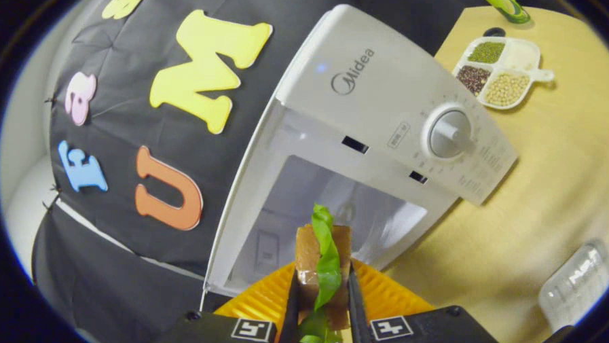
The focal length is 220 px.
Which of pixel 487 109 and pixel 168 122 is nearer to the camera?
pixel 487 109

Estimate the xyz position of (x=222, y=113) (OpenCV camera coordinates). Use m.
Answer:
(-0.231, -0.185, 0.561)

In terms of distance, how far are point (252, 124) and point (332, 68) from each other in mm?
507

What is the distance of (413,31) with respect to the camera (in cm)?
41.6

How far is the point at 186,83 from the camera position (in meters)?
0.515

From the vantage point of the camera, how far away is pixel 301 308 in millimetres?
98

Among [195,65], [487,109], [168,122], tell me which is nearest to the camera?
[487,109]

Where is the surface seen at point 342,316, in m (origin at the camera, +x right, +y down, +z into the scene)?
(0.020, 0.093, 0.096)

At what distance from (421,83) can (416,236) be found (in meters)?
0.224

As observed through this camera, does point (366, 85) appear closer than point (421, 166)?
Yes

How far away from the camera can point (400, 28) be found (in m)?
0.416

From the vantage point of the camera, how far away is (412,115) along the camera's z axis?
0.123 meters

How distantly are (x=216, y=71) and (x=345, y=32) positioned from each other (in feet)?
1.751

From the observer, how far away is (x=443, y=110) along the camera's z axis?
0.120m

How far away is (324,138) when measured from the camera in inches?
6.39

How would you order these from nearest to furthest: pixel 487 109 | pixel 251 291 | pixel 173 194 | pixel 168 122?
pixel 251 291 → pixel 487 109 → pixel 168 122 → pixel 173 194

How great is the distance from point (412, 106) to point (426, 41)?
542 millimetres

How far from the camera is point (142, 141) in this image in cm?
58.0

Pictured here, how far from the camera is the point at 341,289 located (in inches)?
4.09

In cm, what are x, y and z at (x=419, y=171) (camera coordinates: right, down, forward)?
(8.7, 0.0, 14.8)

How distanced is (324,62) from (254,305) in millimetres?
142

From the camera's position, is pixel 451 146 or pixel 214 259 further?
pixel 214 259

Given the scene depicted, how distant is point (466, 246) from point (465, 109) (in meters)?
0.180
